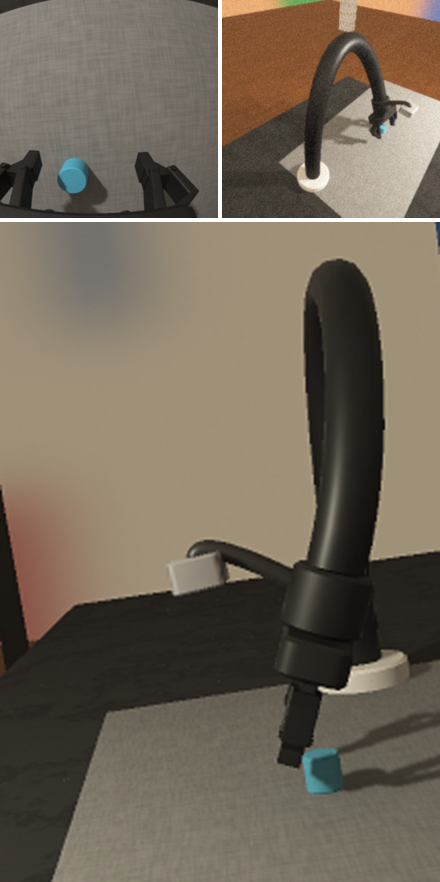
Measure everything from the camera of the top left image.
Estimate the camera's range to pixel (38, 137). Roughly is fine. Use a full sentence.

Pixel (38, 137) is at a depth of 0.14 m.

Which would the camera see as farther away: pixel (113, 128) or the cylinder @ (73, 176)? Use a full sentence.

In this photo, of pixel (113, 128) and the cylinder @ (73, 176), the more distant one is pixel (113, 128).

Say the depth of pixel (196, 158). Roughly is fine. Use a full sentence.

Looking through the camera, pixel (196, 158) is about 0.16 m away.

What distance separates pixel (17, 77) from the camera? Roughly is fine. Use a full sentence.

From the viewpoint of this photo, pixel (17, 77) is 0.14 m away.

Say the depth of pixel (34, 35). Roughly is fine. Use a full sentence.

The camera is separated from pixel (34, 35) by 0.14 m.

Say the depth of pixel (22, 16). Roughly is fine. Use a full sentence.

Pixel (22, 16) sits 0.14 m from the camera.

